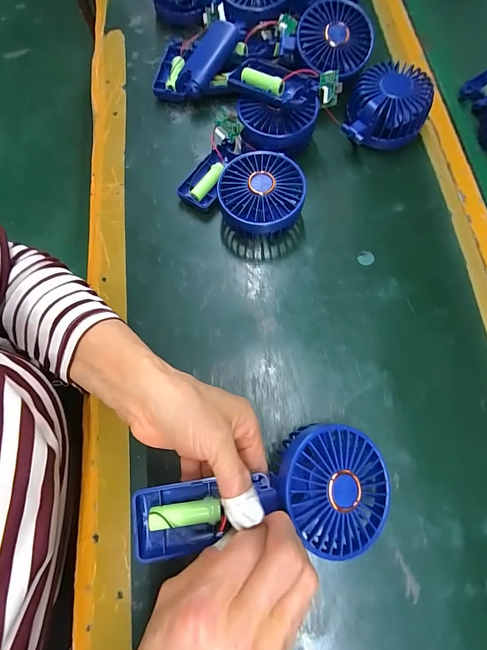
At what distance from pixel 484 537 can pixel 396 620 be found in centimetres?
9.5

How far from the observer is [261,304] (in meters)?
0.317

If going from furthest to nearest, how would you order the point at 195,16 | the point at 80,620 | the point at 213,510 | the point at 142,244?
1. the point at 195,16
2. the point at 142,244
3. the point at 80,620
4. the point at 213,510

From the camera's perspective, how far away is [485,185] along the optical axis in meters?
0.398

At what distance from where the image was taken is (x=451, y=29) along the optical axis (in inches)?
23.02

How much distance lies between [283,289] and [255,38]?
0.321 meters

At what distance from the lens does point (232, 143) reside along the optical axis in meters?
0.367

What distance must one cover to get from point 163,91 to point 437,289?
39.9cm

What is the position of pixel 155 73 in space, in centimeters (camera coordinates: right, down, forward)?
(-11.7, -33.6, 42.0)

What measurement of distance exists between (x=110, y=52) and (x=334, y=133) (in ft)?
1.123

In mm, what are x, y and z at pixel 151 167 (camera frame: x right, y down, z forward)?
(-111, -190, 379)

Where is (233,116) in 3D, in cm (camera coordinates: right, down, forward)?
(-1.1, -22.1, 33.5)

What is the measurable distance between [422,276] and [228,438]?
26.3 cm

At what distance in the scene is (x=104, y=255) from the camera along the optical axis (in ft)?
1.128

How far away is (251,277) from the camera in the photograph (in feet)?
1.075

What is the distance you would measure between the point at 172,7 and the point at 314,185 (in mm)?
329

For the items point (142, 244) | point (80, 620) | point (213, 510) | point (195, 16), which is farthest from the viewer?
point (195, 16)

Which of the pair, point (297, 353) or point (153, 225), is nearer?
point (297, 353)

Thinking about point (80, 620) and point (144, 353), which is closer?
point (144, 353)

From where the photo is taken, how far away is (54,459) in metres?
0.204

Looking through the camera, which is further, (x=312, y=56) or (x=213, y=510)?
(x=312, y=56)

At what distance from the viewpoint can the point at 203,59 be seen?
1.256ft

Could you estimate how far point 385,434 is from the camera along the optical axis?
0.278 m
